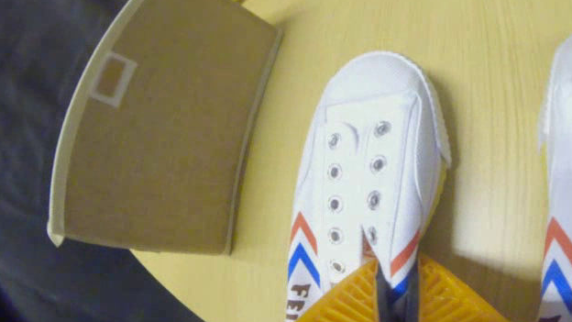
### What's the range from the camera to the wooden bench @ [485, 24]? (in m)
approx. 0.154 meters

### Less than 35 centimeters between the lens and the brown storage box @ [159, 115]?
yes

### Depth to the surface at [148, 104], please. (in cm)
approx. 21.9 centimeters

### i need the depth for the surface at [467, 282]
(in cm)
approx. 13.5 centimeters

